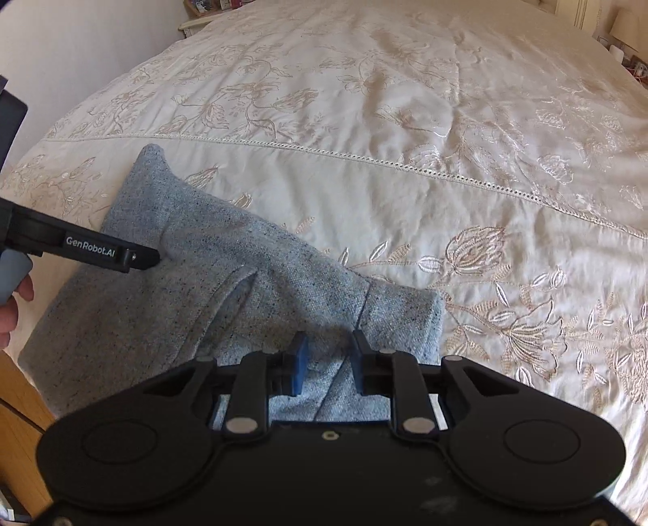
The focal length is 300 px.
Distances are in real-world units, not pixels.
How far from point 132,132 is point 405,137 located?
400 mm

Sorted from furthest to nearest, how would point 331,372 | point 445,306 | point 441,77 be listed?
point 441,77 > point 445,306 > point 331,372

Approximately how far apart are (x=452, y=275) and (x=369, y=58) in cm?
40.6

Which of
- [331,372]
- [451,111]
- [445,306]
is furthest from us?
[451,111]

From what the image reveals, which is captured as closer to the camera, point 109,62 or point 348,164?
point 348,164

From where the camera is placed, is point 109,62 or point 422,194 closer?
point 422,194

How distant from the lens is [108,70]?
1005 millimetres

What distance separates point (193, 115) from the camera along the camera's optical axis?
359 millimetres

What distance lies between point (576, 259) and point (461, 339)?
0.455 ft

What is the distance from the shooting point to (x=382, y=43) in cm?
46.4

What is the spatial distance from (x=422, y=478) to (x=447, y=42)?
0.71 metres

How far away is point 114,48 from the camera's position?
972 millimetres

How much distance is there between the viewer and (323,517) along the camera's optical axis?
34 mm

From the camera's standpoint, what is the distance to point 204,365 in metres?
0.08

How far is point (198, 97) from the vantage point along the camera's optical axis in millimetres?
389

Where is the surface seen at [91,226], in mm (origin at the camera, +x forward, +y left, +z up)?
(267, 278, 45)

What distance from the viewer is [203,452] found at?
0.149 feet

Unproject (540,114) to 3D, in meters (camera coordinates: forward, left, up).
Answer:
(0.326, -0.307, 0.223)

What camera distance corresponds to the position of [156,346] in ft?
0.50

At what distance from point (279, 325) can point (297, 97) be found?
12.52 inches

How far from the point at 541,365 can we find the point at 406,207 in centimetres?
16.2

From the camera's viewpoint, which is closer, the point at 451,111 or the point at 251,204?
the point at 251,204

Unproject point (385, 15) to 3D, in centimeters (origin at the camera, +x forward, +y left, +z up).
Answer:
(62.5, -15.1, 70.3)
